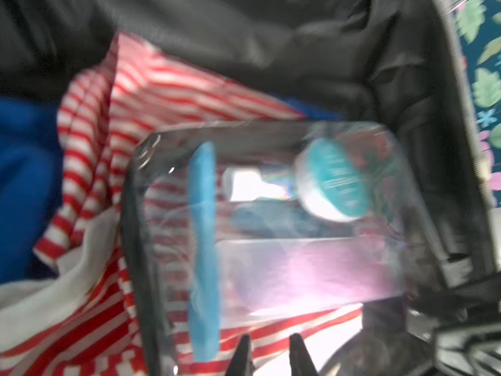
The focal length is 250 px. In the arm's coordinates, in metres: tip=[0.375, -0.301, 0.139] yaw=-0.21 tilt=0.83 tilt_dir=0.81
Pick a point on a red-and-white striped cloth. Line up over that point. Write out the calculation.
Red-and-white striped cloth: at (103, 153)
Going straight down, the gripper lands at: (198, 307)
Offset right in the picture: about -0.071 m
Offset up in the picture: about 0.097 m
Picture right, in the arm's axes = (cos(yaw), sin(yaw)) = (cos(-0.21), sin(-0.21)) = (0.978, -0.208)
Picture up, in the arm's axes = (-sin(yaw), cos(yaw)) = (0.208, 0.978)
Move = offset right * picture right + offset up * picture up = -0.071 * (0.978, -0.208) + 0.097 * (0.208, 0.978) = (-0.049, 0.110) m
New position = tip + move = (0.375, -0.301) + (-0.049, 0.110) = (0.326, -0.191) m
Length of the move = sqrt((-0.049)^2 + 0.110^2) = 0.120 m
Lined up before the move (within 0.02 m)? 0.120 >= 0.02, so no
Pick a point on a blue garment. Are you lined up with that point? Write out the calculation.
Blue garment: at (5, 153)
Going straight down, the gripper lands at: (198, 307)
Offset right in the picture: about -0.118 m
Offset up in the picture: about 0.089 m
Picture right, in the arm's axes = (cos(yaw), sin(yaw)) = (cos(-0.21), sin(-0.21)) = (0.978, -0.208)
Picture up, in the arm's axes = (-sin(yaw), cos(yaw)) = (0.208, 0.978)
Move = offset right * picture right + offset up * picture up = -0.118 * (0.978, -0.208) + 0.089 * (0.208, 0.978) = (-0.097, 0.112) m
New position = tip + move = (0.375, -0.301) + (-0.097, 0.112) = (0.278, -0.189) m
Length of the move = sqrt((-0.097)^2 + 0.112^2) = 0.148 m
Lined up (within 0.02 m)? 0.148 >= 0.02, so no
